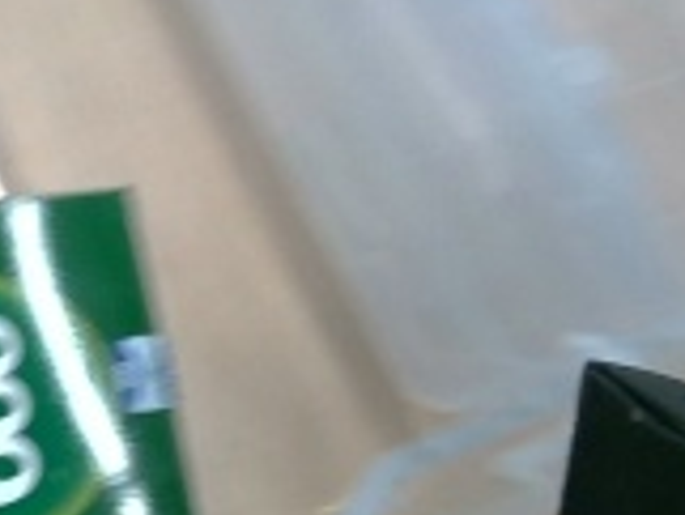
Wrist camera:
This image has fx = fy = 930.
Q1. Please report the distance between the lens and the point at (210, 70). Reply in plain English.
A1. Maybe 0.314 metres.

Q2. how far away is the point at (44, 108) from the camera in this shot
Reply in plain English.
A2. 0.286 metres.

Q3. Camera distance of the point at (168, 65)? Reply in plain English.
A3. About 0.308 metres from the camera.

Q4. Work out how far the point at (351, 308) is from the camera's viewpoint. Reply in plain English.
A4. I'd say 0.295 metres.

Q5. depth check: the point at (359, 65) vs the point at (206, 248), which is farther
Reply in plain English.
A5. The point at (359, 65) is the farther one.

Q6. What distance is the point at (521, 461) from the camera at? Reply in plain English.
A6. The depth is 0.295 metres.

